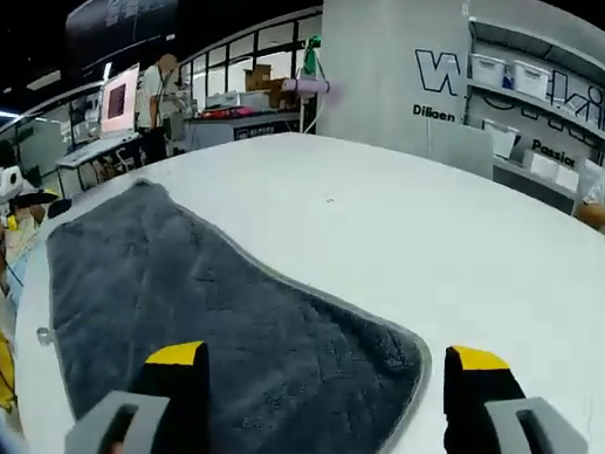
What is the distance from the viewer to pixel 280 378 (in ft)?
0.53

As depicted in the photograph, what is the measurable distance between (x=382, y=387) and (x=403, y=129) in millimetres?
2500

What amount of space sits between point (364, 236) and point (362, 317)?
161 mm

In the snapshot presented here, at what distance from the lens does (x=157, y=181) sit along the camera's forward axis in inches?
22.70

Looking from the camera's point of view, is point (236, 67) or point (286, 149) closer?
point (286, 149)

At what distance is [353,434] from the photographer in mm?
117

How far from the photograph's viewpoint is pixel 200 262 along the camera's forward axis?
0.873 ft

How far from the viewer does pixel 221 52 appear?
4230 millimetres

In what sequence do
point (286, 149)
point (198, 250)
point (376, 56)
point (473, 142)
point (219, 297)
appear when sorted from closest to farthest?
point (219, 297), point (198, 250), point (286, 149), point (473, 142), point (376, 56)

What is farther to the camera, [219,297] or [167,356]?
[219,297]

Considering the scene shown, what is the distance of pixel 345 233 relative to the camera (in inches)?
13.80

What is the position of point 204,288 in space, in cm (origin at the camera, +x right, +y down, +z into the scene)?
(-10.2, 6.2, 23.3)

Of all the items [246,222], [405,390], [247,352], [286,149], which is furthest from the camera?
[286,149]

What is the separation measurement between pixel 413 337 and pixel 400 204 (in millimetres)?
308

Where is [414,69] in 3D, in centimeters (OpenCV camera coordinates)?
(104.3, -154.5, 185.2)

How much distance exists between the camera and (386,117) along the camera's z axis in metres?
2.25

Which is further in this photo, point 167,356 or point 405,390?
point 405,390

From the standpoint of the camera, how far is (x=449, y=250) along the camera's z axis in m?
0.31

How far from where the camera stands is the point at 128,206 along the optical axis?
0.42m

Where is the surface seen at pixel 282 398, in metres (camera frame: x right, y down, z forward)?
(-0.017, 0.122, 0.145)

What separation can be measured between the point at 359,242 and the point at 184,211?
293 mm

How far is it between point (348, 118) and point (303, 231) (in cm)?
252.3

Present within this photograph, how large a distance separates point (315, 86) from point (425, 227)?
229.0 centimetres
